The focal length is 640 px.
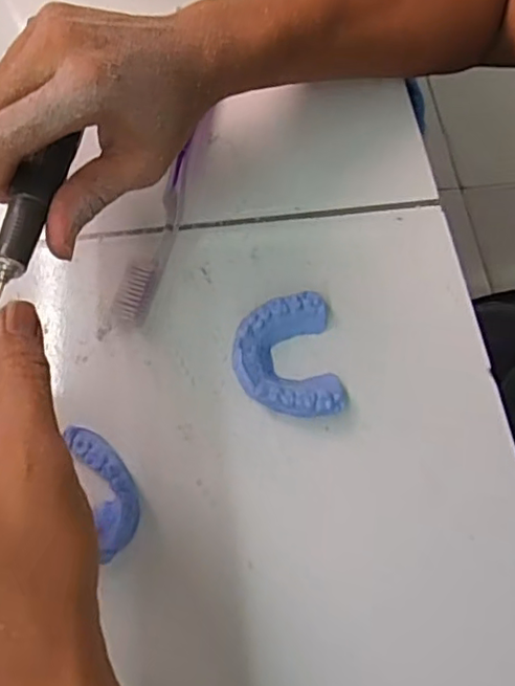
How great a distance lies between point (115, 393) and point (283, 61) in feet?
0.679

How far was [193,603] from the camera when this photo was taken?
34.1 centimetres

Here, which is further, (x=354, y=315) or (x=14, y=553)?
(x=354, y=315)

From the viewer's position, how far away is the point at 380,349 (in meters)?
0.373

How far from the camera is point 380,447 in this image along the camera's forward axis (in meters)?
0.362

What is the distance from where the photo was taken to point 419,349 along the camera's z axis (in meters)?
0.374

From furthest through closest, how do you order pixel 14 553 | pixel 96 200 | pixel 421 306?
pixel 421 306 → pixel 96 200 → pixel 14 553

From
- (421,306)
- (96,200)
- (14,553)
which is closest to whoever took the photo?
(14,553)

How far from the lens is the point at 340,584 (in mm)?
350

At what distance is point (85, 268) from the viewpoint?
0.371m

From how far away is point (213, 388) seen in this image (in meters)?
0.363

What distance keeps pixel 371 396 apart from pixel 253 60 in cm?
19.1

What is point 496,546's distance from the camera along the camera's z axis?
14.14 inches

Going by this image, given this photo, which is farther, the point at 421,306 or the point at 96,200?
the point at 421,306

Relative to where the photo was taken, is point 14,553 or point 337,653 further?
point 337,653

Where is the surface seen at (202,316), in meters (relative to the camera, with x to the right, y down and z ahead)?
(-0.032, -0.018, 0.368)

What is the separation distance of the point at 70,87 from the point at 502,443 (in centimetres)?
27.8

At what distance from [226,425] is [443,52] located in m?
0.263

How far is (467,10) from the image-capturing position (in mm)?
369

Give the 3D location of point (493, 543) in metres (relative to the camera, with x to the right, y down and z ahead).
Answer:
(0.109, 0.087, 0.359)

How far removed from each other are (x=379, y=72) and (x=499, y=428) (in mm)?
212

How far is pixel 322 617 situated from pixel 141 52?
0.912ft

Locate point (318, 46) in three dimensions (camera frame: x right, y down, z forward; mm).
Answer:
(36, -170, 344)
